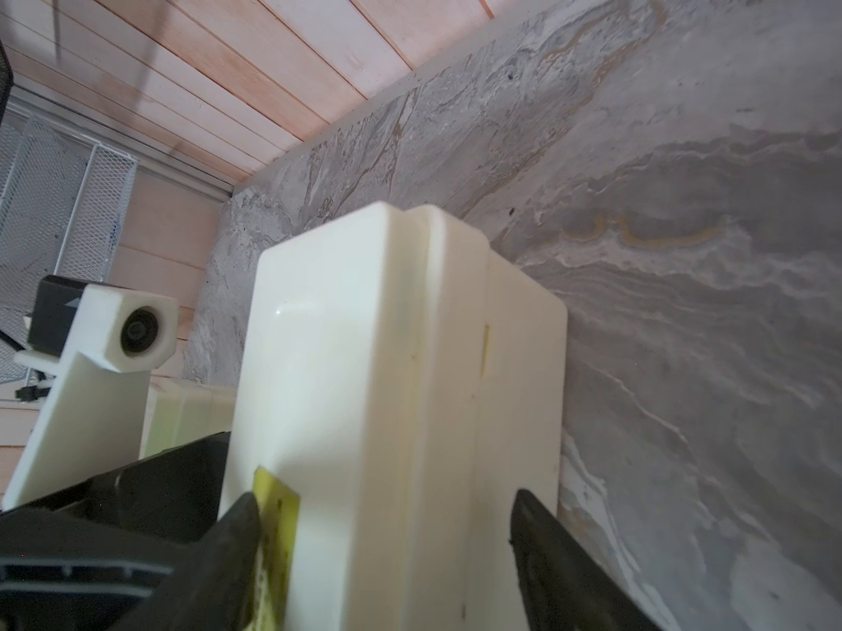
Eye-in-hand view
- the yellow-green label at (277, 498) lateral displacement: 3 cm to the left
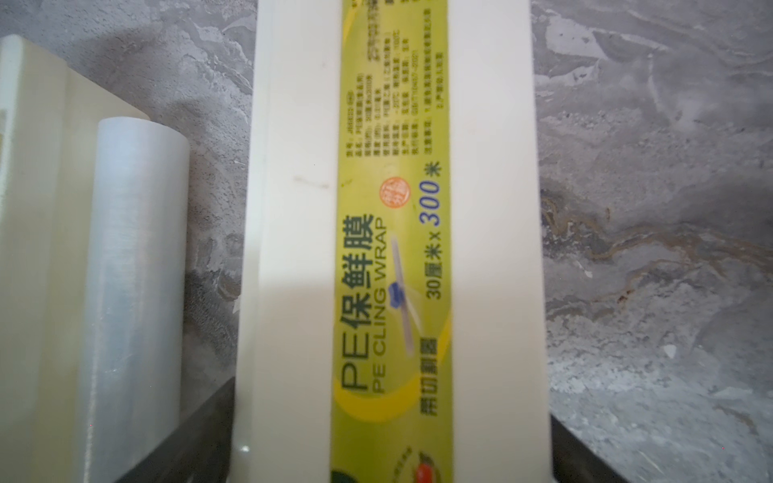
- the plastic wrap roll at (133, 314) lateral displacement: 14 cm to the left
